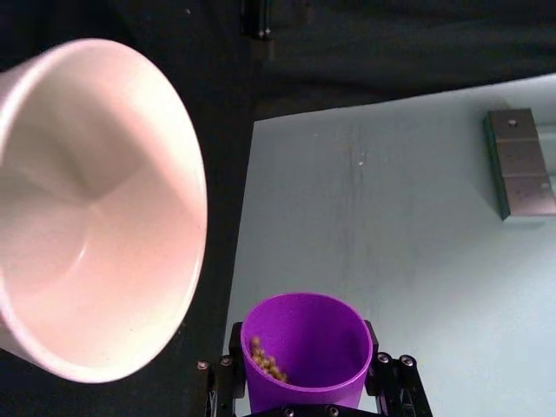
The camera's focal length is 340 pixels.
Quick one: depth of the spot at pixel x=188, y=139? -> 7.6 inches
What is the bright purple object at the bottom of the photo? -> A purple cup.
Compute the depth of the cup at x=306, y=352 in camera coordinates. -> 6.5 inches
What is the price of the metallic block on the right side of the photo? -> The photo cannot show that.
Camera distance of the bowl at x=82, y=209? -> 7.9 inches
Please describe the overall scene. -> A black gripper at the bottom of the view holds a purple cup containing small tan pieces above a pale grey surface. A large, pale pinkish-white container opens toward the camera on the left, and a metallic grey-brown block rests on the surface at the right. Dark fabric lies beyond the edges of the surface.
